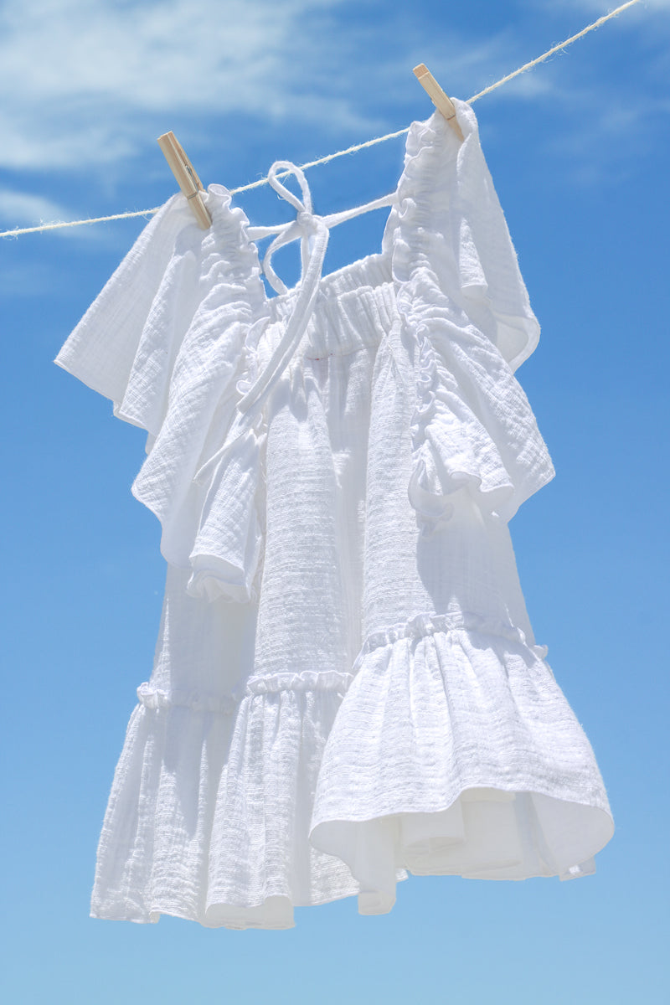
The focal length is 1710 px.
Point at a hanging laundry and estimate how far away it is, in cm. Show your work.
Position in the image: (333, 559)
Endpoints: (291, 167), (339, 891)
Size in pixels = sqrt((339 - 291)**2 + (891 - 167)**2) = 726 px
Physical size ~ 53.0 cm
Depth = focal length * physical size / size in pixels = 1710 * 53.0 / 726 = 124.8 cm
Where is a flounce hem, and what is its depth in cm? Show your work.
Position in the image: (458, 763)
Endpoints: (335, 729), (605, 805)
Size in pixels = sqrt((605 - 335)**2 + (805 - 729)**2) = 280 px
Physical size ~ 18.7 cm
Depth = focal length * physical size / size in pixels = 1710 * 18.7 / 280 = 114.2 cm
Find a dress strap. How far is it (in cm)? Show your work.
Position in the image: (310, 275)
Endpoints: (249, 416), (303, 172)
Size in pixels = sqrt((303 - 249)**2 + (416 - 172)**2) = 250 px
Physical size ~ 19.1 cm
Depth = focal length * physical size / size in pixels = 1710 * 19.1 / 250 = 130.6 cm
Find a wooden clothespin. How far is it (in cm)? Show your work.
Position in the image: (185, 177)
Endpoints: (165, 132), (209, 226)
Size in pixels = sqrt((209 - 165)**2 + (226 - 132)**2) = 104 px
Physical size ~ 8.2 cm
Depth = focal length * physical size / size in pixels = 1710 * 8.2 / 104 = 134.8 cm
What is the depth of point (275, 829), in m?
1.183
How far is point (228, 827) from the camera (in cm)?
120.5
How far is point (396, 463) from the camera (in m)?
1.244
